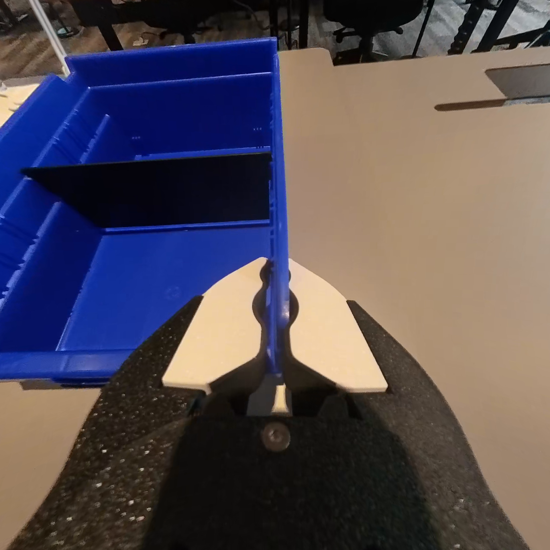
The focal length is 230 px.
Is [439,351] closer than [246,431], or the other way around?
[246,431]

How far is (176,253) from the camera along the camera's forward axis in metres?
0.23

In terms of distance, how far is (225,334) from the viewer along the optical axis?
76 millimetres

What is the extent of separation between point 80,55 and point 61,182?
0.14 meters

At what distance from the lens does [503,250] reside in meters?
0.23

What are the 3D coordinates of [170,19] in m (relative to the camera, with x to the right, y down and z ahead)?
(-0.614, -1.507, 1.360)

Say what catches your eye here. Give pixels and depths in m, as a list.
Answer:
- blue plastic bin (166,267): 0.226 m
- beige table (416,208): 0.259 m
- black divider (154,190): 0.204 m
- cut-out (518,82): 0.390 m

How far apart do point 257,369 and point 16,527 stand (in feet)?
0.71

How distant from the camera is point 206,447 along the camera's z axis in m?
0.05

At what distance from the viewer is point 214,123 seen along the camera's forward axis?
0.909ft

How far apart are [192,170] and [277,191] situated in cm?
9.6

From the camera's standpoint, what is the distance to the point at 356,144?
0.31 m

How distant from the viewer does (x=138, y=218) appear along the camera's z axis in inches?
9.24

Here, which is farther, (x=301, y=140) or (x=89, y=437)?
(x=301, y=140)

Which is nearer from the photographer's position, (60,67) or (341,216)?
(341,216)

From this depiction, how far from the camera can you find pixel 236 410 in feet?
0.54

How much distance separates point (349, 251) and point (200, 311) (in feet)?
0.59

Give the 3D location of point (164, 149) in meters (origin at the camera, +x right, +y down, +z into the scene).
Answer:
(-0.144, -0.163, 0.299)
